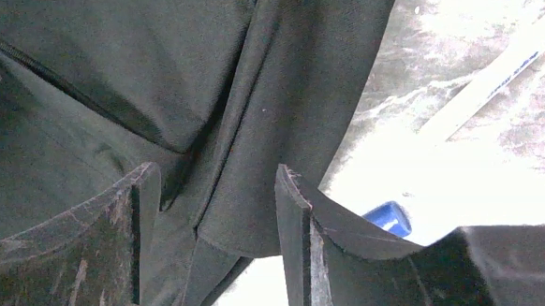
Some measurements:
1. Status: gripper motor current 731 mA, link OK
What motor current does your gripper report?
The gripper reports a motor current of 731 mA.
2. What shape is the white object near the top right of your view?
It is long, narrow and straight, like a stick or tube.
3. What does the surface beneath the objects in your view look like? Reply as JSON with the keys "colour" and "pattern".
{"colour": "white and grey", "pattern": "marbled or mottled"}
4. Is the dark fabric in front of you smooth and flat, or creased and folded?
Creased and folded
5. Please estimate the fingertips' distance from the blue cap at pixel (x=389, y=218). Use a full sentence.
From the end effector fingertips to the blue cap at pixel (x=389, y=218) it is 12.0 centimeters.
